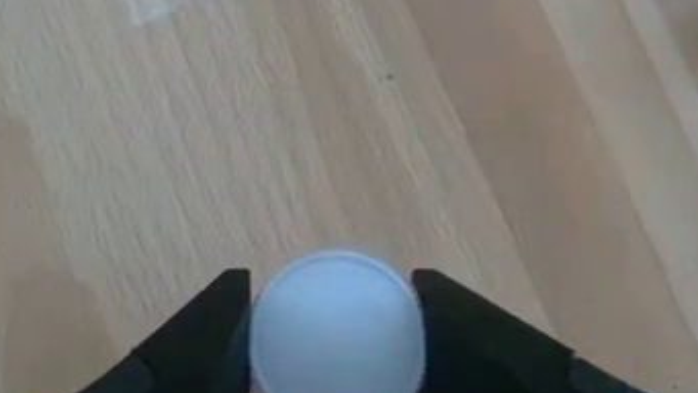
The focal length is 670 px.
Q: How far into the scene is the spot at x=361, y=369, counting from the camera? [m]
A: Its depth is about 0.095 m.
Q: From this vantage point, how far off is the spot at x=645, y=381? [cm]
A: That's 23.2 cm.
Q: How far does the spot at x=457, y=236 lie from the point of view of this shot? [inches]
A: It's roughly 6.9 in from the lens.
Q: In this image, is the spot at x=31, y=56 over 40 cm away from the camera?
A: No.
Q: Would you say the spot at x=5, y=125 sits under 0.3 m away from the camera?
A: Yes.
